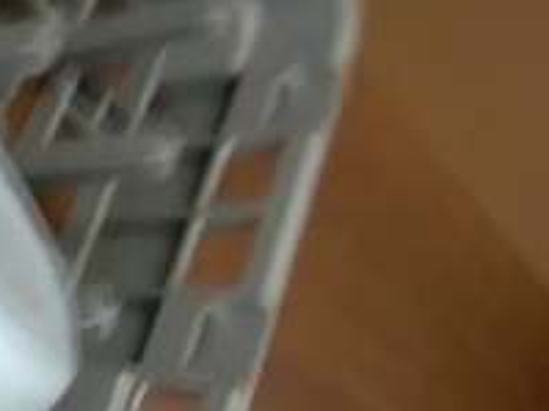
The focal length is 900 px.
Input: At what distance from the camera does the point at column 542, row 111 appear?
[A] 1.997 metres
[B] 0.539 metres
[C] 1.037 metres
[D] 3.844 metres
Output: B
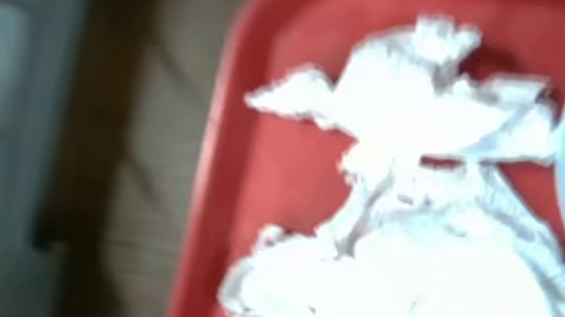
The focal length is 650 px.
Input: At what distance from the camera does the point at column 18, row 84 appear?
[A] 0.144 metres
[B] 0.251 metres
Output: B
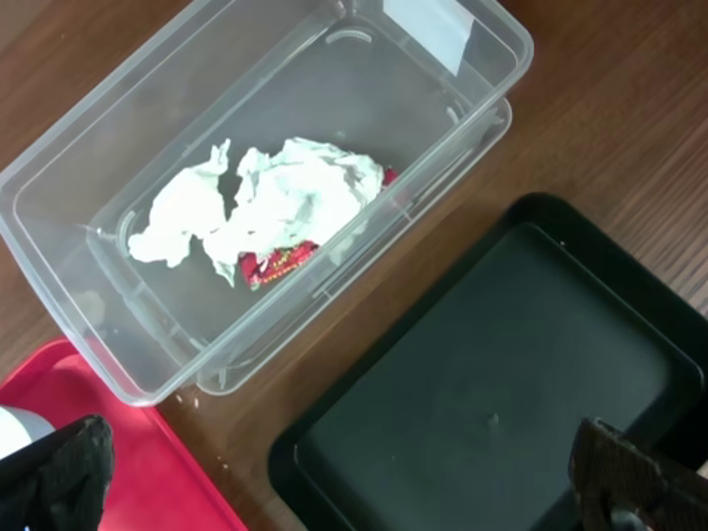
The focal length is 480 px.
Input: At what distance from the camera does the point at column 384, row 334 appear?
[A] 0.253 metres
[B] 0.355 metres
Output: B
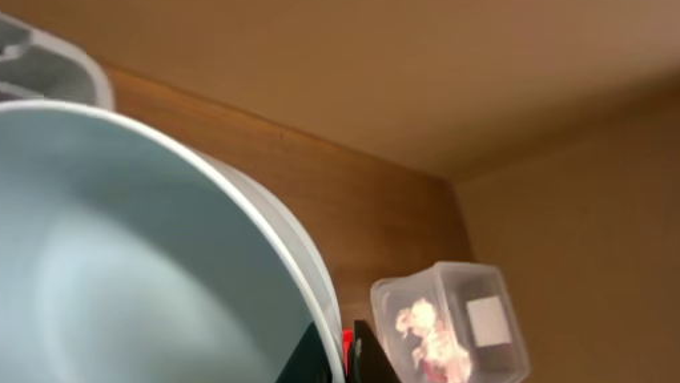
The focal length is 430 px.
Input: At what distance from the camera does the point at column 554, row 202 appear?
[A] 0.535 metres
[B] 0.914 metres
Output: B
